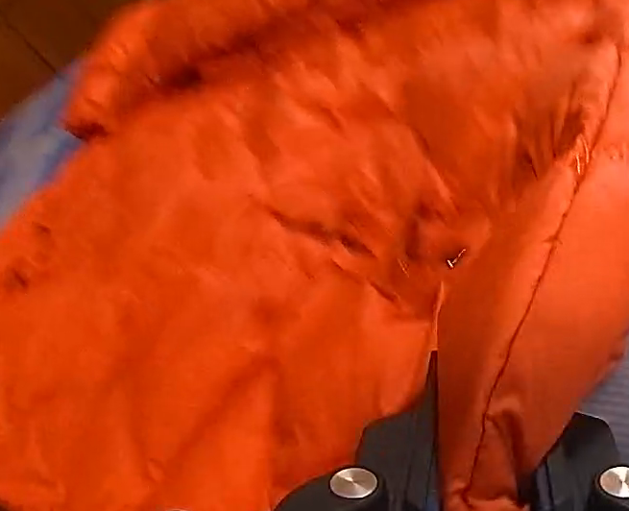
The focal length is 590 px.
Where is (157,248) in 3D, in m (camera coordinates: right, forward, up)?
(-0.080, 0.297, 0.003)

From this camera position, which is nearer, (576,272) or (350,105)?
(576,272)

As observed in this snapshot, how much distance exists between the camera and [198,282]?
0.27 metres

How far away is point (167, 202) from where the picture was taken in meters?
0.32

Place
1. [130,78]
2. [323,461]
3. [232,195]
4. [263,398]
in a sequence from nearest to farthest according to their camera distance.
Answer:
[323,461], [263,398], [232,195], [130,78]

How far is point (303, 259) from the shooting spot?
0.24m

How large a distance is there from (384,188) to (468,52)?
0.07 m

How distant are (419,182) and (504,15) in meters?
0.09

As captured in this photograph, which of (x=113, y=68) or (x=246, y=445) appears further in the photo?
(x=113, y=68)

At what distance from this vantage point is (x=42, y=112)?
0.91m

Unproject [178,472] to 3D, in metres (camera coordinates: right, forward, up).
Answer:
(-0.059, 0.228, -0.086)

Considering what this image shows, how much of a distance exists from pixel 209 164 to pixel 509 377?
0.26 m

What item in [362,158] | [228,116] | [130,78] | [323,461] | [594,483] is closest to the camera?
[594,483]

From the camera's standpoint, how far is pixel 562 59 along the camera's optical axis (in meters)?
0.20

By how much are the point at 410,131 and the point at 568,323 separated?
17.0 cm

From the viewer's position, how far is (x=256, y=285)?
24.5cm

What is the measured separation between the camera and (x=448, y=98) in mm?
231

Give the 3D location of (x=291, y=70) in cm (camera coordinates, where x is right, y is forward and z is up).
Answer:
(-1.6, 33.3, 10.5)

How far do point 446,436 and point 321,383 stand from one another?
11.8 cm

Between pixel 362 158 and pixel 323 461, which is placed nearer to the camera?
pixel 323 461

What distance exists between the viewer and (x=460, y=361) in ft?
0.30

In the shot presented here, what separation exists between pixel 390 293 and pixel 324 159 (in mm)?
82

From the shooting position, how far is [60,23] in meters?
1.41
